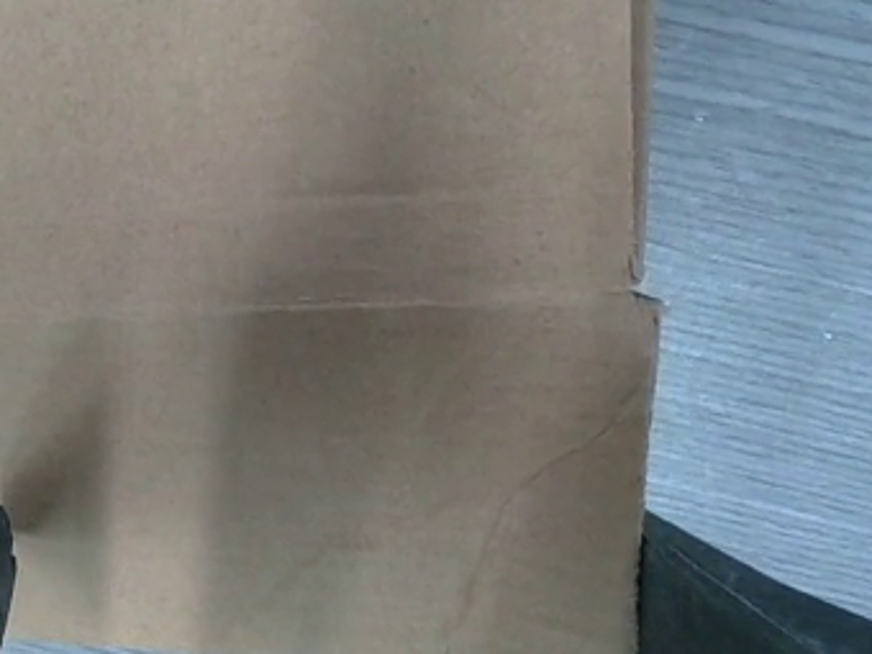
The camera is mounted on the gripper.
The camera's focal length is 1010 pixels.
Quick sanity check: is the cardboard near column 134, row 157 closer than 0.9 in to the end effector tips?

no

